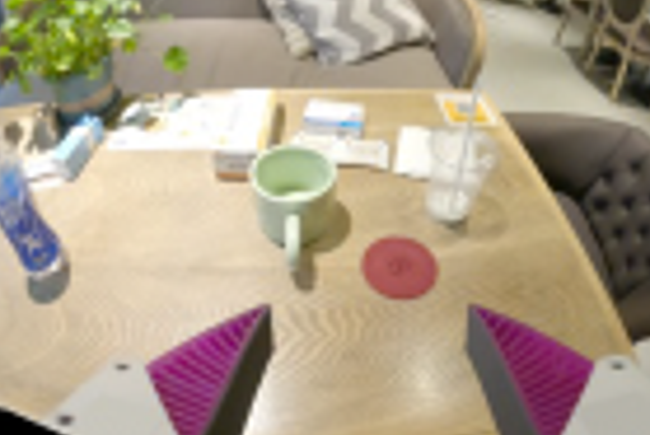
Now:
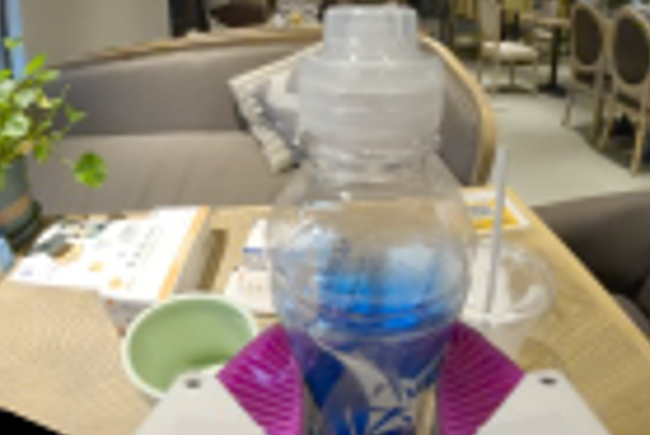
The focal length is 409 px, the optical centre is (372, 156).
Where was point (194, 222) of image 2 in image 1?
[269, 99]
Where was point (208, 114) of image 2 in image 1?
[234, 3]
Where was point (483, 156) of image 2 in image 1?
[473, 64]
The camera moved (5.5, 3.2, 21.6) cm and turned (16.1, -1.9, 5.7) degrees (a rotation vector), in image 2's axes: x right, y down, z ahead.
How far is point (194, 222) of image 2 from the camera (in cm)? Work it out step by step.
Same point in image 1: (269, 99)
Lens distortion: too large to triangulate
Depth by eye ≈ 41.3 cm
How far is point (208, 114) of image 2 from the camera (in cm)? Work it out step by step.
Same point in image 1: (234, 3)
Lens distortion: too large to triangulate
Depth by eye ≈ 139.2 cm
